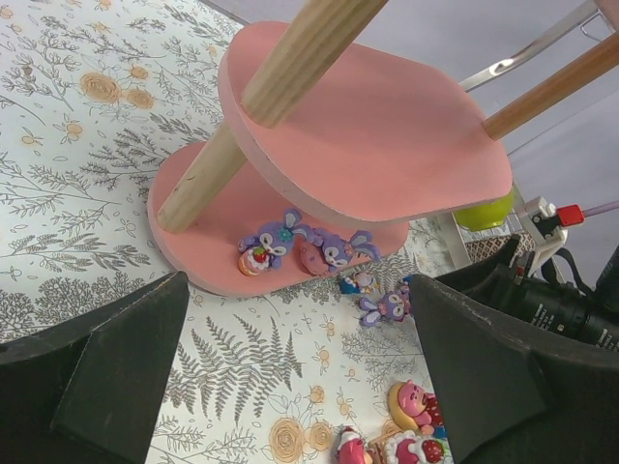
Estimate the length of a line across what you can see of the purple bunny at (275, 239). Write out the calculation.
True size: about 3.5 cm
Endpoints: (264, 224), (286, 254)
Size in the image = sqrt((286 - 264)^2 + (254 - 224)^2) = 37 px
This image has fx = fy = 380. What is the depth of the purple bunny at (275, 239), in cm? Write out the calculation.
Depth = focal length * true size / size in the image = 380 * 3.5 / 37 = 35.9 cm
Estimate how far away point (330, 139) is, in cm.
26.7
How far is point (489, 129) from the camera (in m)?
0.464
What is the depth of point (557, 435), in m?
0.066
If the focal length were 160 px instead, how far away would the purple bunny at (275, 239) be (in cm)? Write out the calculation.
Depth = focal length * true size / size in the image = 160 * 3.5 / 37 = 15.1 cm
